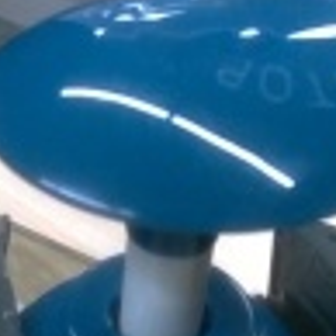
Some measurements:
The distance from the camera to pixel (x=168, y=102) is 64 millimetres.
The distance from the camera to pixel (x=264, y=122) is 64 millimetres.
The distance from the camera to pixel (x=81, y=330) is 78 millimetres.
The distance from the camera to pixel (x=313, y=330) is 88 millimetres.
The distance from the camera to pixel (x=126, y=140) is 64 millimetres.
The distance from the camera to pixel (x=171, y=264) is 74 millimetres.
